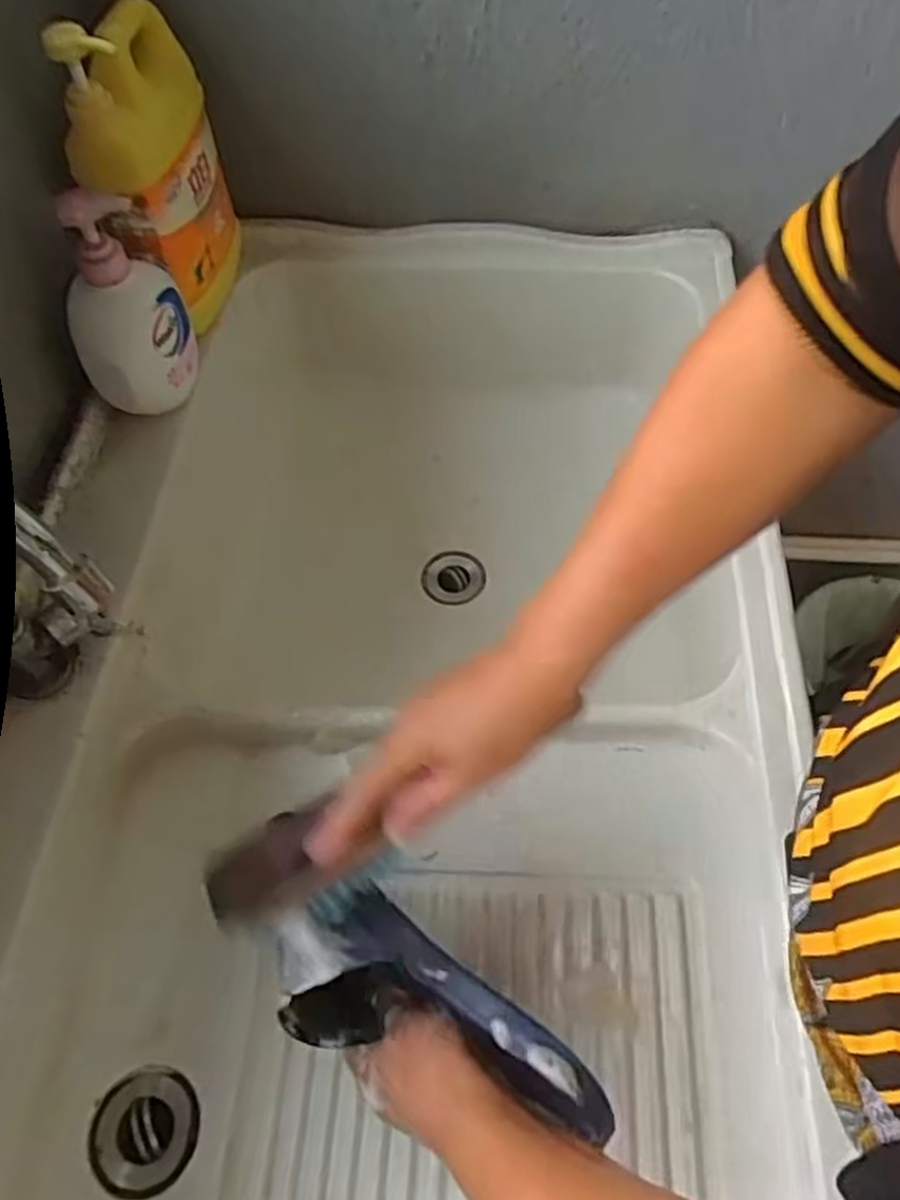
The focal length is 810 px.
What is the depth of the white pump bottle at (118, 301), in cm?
63.4
